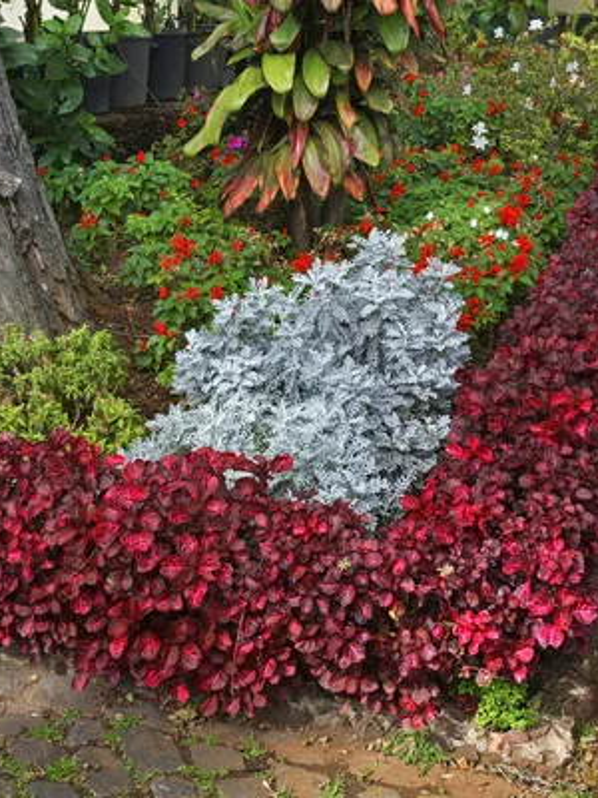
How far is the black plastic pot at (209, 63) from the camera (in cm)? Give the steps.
Opposite edges: (207, 31), (207, 90)
Actual span ≈ 38.2 cm
Apparent span = 90 − 31 = 59 px
Focal length ≈ 1350 px
Depth = focal length × actual span / apparent span = 1350 × 38.2 / 59 = 874.1 cm
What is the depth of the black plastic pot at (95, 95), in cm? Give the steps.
Opposite edges: (96, 76), (96, 114)
Actual span ≈ 22.4 cm
Apparent span = 114 − 76 = 38 px
Depth = focal length × actual span / apparent span = 1350 × 22.4 / 38 = 795.8 cm
